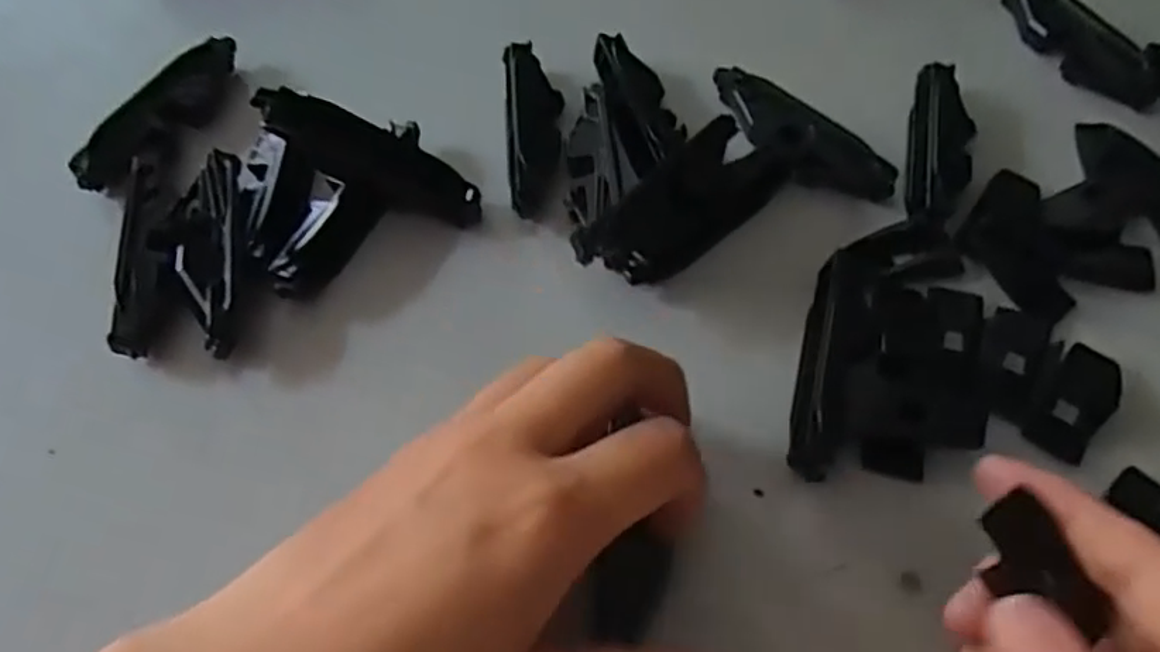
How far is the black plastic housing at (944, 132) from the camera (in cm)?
30.5
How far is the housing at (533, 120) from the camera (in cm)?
30.9
